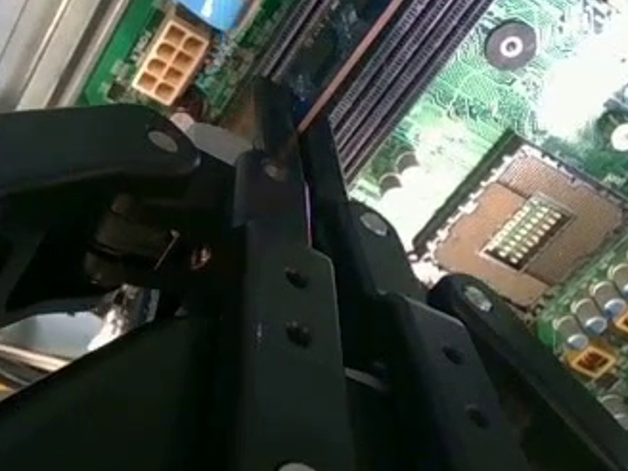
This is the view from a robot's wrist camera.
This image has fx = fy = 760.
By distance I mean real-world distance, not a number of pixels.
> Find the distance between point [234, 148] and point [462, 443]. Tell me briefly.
The straight-line distance between point [234, 148] and point [462, 443] is 67 mm.
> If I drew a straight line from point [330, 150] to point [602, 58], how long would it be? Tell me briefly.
Between point [330, 150] and point [602, 58], the distance is 77 mm.
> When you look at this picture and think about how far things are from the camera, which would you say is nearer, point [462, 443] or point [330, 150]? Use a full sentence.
When point [462, 443] and point [330, 150] are compared by distance to the camera, the closer is point [462, 443].
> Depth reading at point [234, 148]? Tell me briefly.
Along the camera's viewing axis, point [234, 148] is 130 mm out.
